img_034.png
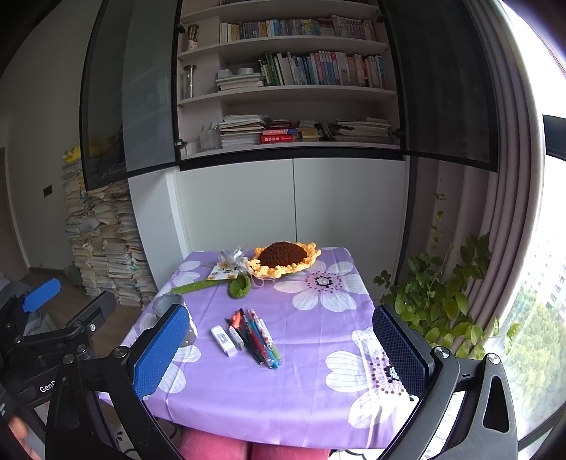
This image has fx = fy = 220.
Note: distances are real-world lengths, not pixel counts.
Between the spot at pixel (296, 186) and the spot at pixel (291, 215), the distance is 12.5 cm.
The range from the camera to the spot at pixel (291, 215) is 93.6 cm.
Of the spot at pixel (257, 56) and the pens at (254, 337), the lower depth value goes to the pens at (254, 337).
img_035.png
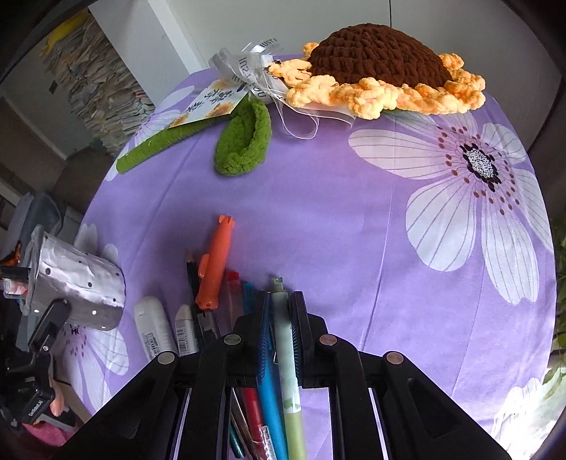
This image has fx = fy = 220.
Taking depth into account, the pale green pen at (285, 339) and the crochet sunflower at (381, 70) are 19.0 cm apart.
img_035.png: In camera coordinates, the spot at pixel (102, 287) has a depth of 13.2 cm.
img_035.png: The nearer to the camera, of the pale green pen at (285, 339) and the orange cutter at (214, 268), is the pale green pen.
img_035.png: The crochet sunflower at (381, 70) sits 10.8 cm from the camera.
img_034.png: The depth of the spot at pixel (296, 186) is 88.6 cm.
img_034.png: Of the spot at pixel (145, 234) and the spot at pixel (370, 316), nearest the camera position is the spot at pixel (370, 316).
